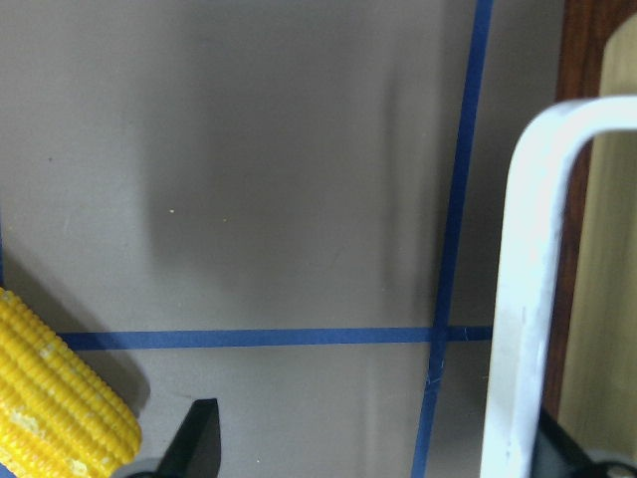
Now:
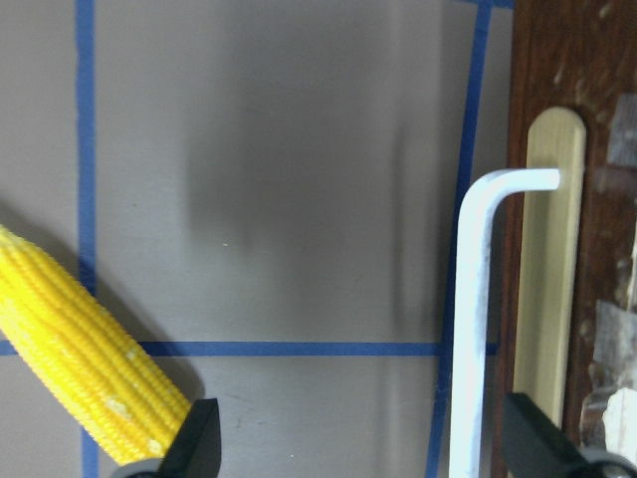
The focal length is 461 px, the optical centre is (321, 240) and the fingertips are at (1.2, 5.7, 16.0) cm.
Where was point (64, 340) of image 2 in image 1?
out of view
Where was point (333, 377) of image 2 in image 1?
[307, 370]
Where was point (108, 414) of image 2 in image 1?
[15, 431]
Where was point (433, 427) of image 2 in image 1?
[422, 423]
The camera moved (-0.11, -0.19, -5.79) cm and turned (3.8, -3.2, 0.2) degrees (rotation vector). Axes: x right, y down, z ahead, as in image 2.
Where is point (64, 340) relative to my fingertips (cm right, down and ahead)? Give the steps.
Match in image 1: out of view, so can't triangulate
Estimated depth ≈ 24.4 cm
Right of the camera = (x - centre x) · depth / focal length = (64 - 321) · 24.4 / 461 = -13.6 cm
Down from the camera = (y - centre y) · depth / focal length = (340 - 240) · 24.4 / 461 = 5.3 cm
From the fingertips = (right, down, depth) - fingertips = (-13.6, 5.3, 24.4) - (1.2, 5.7, 16.0) = (-14.8, -0.4, 8.4) cm
Between the fingers? no
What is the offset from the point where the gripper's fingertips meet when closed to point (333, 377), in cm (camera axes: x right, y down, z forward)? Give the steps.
Match in image 1: (307, 370)
Lens distortion: small
Without the rotation = (307, 370) rotated by (-3.8, 3.2, -0.2) degrees = (333, 404)
Shift in y = 404 - 377 = 27 px
Pixels from centre = 404 - 240 = 164 px
Depth = (focal length · move down - pixels from centre · move ahead) / shift = (461 · (-0.19) - 164 · (-5.79)) / 27 = (-87.59 - (-949.56)) / 27 = 861.97 / 27 = 31.9 cm
Right of the camera = (x - centre x) · depth / focal length = (333 - 321) · 31.9 / 461 = 0.8 cm
Down from the camera = (y - centre y) · depth / focal length = (377 - 240) · 31.9 / 461 = 9.5 cm
From the fingertips = (right, down, depth) - fingertips = (0.8, 9.5, 31.9) - (1.2, 5.7, 16.0) = (-0.4, 3.8, 15.9) cm
Between the fingers? no
